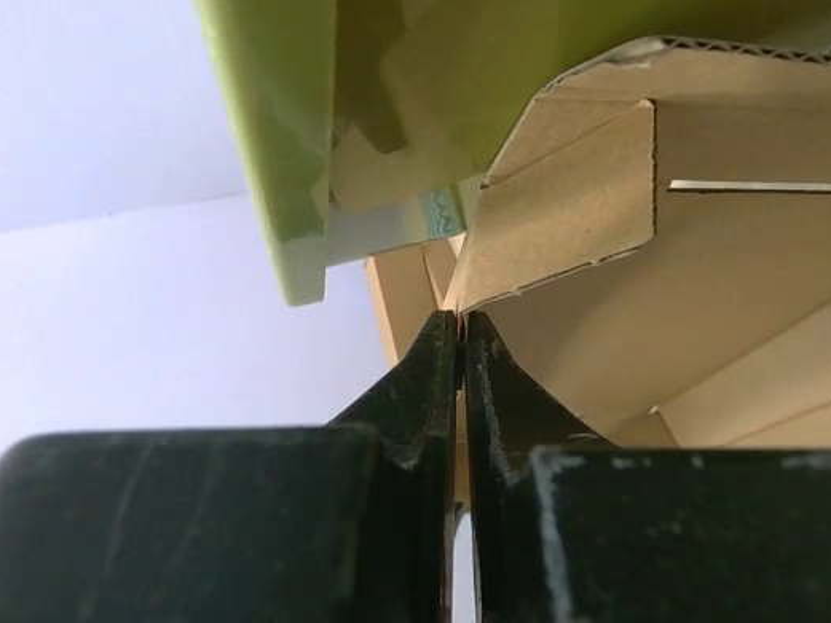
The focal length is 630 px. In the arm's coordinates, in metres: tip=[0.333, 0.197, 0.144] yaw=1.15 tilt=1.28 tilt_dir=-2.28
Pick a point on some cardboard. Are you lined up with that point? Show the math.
Cardboard: at (713, 249)
Spot straight below the gripper: (800, 255)
Gap right in the picture ≈ -0.004 m
Gap up in the picture ≈ 0.004 m
Picture right, in the arm's axes = (cos(yaw), sin(yaw)) = (cos(1.15), sin(1.15)) = (0.408, 0.913)
Picture up, in the arm's axes = (-sin(yaw), cos(yaw)) = (-0.913, 0.408)
Move = gap right × picture right + gap up × picture up = -0.004 × (0.408, 0.913) + 0.004 × (-0.913, 0.408) = (-0.005, -0.002) m
New position = tip + move = (0.333, 0.197) + (-0.005, -0.002) = (0.328, 0.195) m
Distance to move = √((-0.005)² + (-0.002)²) = 0.005 m
Lined up (within 0.02 m)? 0.005 < 0.02, so yes
